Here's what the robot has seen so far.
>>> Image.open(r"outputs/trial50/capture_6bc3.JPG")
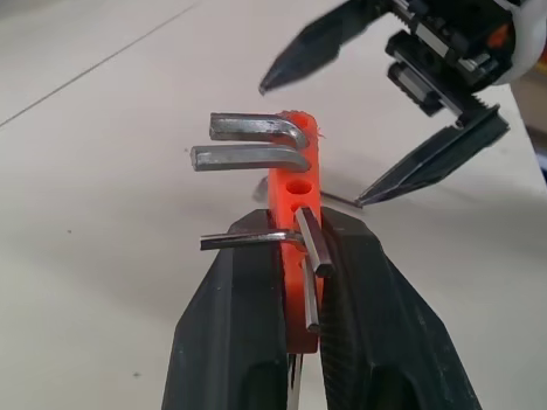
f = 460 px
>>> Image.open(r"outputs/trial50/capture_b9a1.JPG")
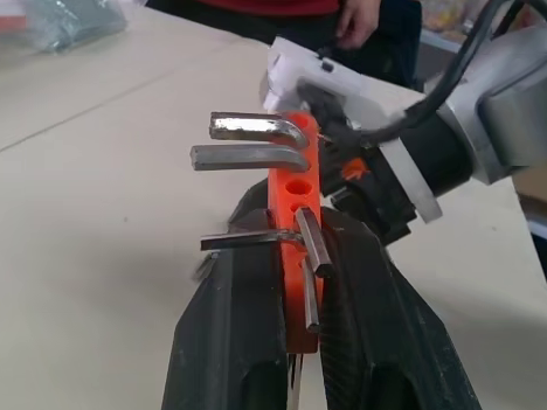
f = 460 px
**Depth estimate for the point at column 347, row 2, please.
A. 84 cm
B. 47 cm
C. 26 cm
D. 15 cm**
A

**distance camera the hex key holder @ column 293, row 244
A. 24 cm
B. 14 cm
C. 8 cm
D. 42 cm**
C

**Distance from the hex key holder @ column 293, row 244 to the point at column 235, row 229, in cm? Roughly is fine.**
1 cm

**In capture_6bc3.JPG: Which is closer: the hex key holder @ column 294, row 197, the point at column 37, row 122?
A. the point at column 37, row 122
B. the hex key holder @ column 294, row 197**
B

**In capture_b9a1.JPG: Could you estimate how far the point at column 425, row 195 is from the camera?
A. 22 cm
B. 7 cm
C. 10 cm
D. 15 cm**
A

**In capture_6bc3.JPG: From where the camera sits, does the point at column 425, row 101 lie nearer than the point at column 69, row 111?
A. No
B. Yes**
B

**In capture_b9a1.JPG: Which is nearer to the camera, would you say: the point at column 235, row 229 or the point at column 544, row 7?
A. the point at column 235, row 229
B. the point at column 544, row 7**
A

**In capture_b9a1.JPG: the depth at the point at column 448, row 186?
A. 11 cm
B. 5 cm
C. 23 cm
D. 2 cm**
C

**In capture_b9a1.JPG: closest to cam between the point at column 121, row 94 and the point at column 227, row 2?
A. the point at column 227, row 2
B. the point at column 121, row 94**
B

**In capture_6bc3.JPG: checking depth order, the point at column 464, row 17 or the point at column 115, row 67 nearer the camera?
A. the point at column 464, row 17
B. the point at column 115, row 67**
A

